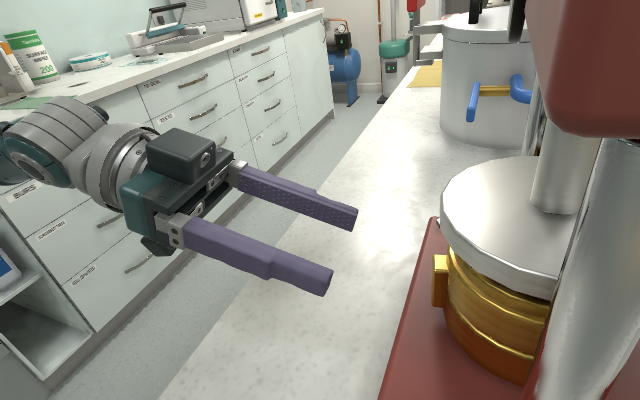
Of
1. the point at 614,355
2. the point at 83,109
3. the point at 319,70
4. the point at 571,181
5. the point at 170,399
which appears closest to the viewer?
the point at 614,355

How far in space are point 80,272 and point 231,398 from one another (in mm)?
1307

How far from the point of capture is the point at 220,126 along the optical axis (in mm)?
1839

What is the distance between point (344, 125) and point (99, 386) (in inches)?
95.65

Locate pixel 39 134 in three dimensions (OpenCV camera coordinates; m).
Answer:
(-0.200, -0.047, 0.251)

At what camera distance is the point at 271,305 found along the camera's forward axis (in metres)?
0.295

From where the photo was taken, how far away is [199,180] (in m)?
0.248

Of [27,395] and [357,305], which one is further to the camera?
[27,395]

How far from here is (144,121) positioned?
1428 millimetres

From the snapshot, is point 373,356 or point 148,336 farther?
point 148,336

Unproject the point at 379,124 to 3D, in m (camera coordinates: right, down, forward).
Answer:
(0.100, -0.127, 0.593)

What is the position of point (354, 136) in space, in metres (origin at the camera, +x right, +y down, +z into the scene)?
(0.276, -0.508, 2.815)

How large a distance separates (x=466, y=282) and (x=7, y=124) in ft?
1.167

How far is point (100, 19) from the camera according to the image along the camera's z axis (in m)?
1.809

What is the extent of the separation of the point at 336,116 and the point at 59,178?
3108 millimetres

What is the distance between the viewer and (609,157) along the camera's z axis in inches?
3.04

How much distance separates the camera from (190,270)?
1.730 m

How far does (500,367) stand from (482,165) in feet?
0.378

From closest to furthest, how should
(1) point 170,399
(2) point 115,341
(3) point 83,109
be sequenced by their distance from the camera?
(1) point 170,399
(3) point 83,109
(2) point 115,341

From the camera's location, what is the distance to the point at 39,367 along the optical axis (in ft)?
4.045

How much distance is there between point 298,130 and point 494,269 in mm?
2522

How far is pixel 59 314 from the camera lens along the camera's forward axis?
1351mm

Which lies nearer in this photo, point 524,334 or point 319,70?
point 524,334
